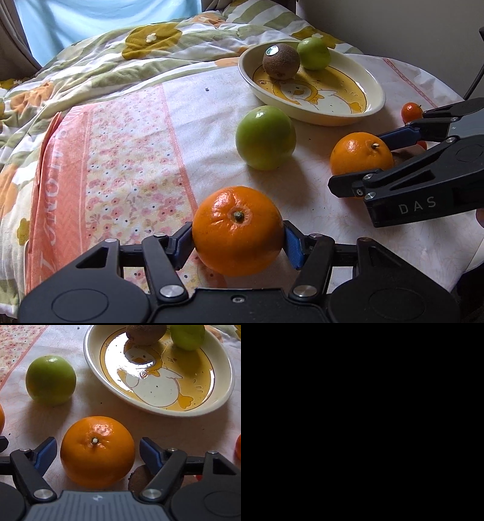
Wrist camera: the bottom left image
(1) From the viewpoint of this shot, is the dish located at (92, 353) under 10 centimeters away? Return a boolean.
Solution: False
